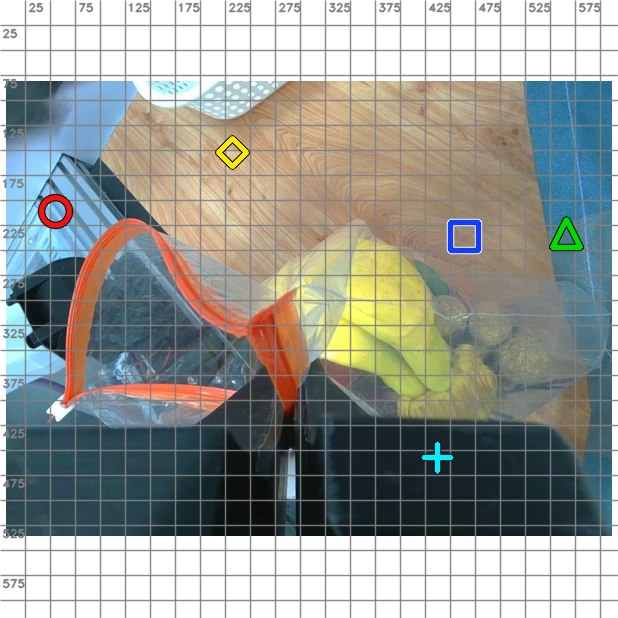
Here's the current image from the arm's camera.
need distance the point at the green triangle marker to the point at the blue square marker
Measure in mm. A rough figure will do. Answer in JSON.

{"estimate_mm": 101}

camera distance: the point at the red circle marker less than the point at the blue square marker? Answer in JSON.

{"estimate": false}

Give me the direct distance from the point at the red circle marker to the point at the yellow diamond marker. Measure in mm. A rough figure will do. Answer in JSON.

{"estimate_mm": 307}

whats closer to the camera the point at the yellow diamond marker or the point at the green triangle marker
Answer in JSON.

{"estimate": "point at the green triangle marker"}

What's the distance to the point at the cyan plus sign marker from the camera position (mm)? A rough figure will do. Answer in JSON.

{"estimate_mm": 33}

